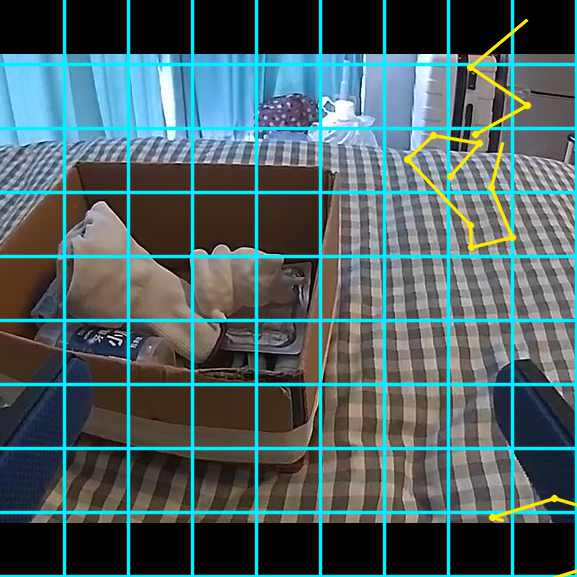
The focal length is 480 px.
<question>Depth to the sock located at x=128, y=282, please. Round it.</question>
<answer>About 12 in</answer>
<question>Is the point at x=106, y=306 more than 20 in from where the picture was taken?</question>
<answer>No</answer>
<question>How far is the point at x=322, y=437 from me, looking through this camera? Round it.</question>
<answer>About 12 in</answer>
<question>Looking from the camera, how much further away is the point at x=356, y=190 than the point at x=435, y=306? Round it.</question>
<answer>About 5 in</answer>
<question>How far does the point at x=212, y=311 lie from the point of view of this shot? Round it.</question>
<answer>About 13 in</answer>
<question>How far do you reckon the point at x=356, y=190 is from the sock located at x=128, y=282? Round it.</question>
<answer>About 11 in</answer>
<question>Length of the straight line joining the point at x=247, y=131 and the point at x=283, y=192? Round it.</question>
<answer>About 82 in</answer>
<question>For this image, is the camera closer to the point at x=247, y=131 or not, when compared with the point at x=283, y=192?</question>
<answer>No</answer>
